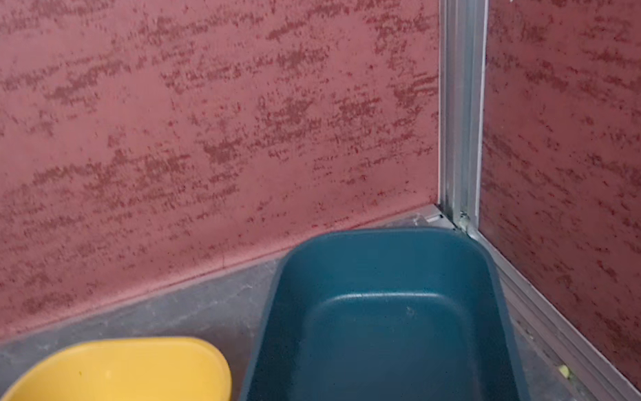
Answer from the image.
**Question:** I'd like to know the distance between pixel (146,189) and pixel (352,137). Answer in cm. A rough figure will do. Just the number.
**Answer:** 21

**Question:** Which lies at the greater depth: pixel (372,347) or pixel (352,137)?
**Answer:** pixel (352,137)

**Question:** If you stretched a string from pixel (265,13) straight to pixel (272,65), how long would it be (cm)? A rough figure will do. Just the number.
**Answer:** 4

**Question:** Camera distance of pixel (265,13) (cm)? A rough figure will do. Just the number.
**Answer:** 41

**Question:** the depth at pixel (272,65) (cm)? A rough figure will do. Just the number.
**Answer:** 43

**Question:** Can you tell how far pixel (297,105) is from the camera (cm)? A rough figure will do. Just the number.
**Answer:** 46

